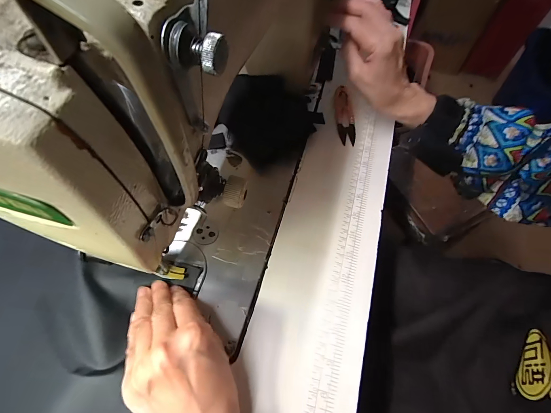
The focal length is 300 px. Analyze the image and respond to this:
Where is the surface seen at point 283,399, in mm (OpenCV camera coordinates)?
(7, 162, 250)

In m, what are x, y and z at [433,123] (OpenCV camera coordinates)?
(0.195, -0.102, 0.365)

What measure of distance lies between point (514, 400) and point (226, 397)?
284 millimetres

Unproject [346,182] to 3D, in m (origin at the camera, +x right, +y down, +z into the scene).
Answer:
(0.086, -0.029, 0.361)

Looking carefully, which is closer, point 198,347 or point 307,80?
point 198,347

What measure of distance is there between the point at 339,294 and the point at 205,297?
5.18 inches

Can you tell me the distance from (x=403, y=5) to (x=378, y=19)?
0.312 meters

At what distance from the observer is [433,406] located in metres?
0.418

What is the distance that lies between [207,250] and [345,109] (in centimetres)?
26.5

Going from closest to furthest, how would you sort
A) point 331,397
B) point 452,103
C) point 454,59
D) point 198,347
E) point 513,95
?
1. point 198,347
2. point 331,397
3. point 452,103
4. point 513,95
5. point 454,59

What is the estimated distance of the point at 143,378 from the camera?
20.4cm

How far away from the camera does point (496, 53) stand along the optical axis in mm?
1487

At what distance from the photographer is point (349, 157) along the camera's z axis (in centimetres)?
37.9

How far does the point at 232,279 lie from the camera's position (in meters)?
0.300

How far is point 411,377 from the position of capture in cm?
45.6

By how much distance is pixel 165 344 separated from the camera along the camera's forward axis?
21.1 centimetres

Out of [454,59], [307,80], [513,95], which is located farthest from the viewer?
[454,59]

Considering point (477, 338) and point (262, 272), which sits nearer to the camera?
point (262, 272)

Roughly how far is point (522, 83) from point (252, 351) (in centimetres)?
156.1

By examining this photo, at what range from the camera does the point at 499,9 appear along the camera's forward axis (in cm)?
126.2

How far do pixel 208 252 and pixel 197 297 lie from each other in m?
0.046

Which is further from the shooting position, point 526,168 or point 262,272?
point 526,168

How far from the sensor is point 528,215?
352 mm
